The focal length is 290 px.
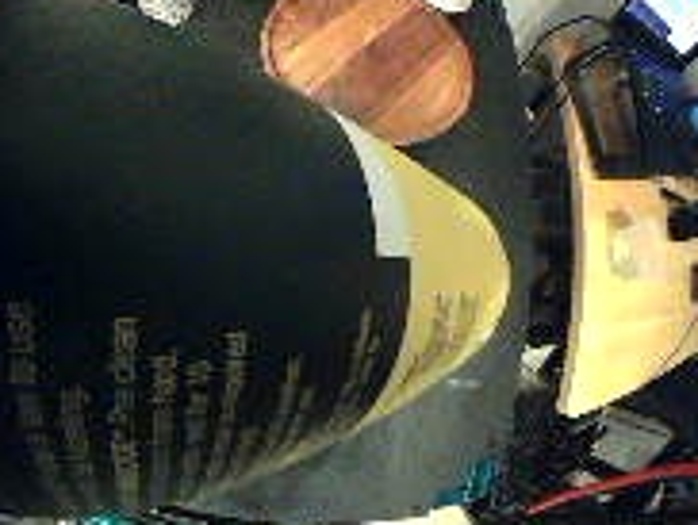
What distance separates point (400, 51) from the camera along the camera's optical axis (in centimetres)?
28.9

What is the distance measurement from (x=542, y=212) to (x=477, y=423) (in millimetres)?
521

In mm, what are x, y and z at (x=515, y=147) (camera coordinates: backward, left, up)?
(-356, -243, 159)

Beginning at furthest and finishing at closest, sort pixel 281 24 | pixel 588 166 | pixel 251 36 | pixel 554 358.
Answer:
pixel 554 358
pixel 588 166
pixel 251 36
pixel 281 24

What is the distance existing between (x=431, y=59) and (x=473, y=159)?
0.141 meters

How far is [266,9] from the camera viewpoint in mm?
301

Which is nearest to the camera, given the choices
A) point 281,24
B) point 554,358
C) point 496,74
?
point 281,24

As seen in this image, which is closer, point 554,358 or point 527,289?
point 527,289

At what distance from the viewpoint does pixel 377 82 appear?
0.283 meters

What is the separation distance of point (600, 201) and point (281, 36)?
576mm

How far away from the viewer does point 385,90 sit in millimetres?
284

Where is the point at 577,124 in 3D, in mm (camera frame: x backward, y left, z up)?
(-403, -431, 240)

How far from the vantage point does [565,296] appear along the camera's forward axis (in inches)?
39.71

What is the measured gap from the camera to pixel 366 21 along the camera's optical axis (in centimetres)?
28.2

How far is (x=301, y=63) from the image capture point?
26.8 cm

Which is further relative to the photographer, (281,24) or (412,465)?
(412,465)

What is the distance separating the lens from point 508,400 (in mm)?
347

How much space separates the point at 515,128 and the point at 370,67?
9.42 inches

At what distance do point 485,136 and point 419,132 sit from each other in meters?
0.128

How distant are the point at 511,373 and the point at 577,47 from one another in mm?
719

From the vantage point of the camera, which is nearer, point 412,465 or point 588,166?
point 412,465

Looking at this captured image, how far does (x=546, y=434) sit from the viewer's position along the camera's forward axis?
105.2 cm

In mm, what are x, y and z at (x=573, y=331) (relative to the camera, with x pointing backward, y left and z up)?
(-410, -380, -130)
